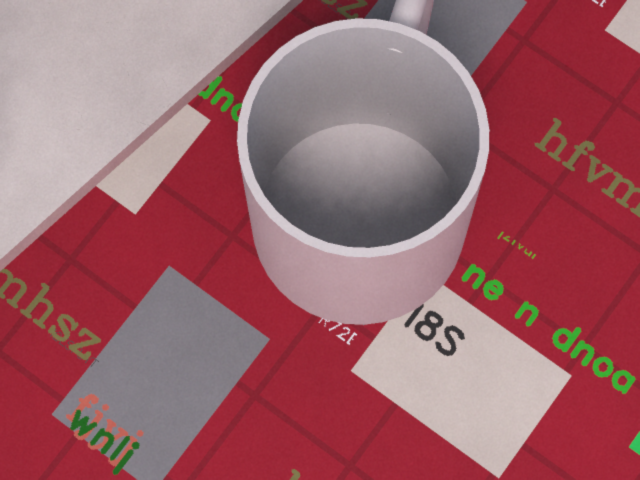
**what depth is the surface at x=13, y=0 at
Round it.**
About 61 cm.

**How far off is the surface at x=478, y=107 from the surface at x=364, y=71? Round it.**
About 6 cm apart.

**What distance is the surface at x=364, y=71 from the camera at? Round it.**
Estimated at 55 cm.

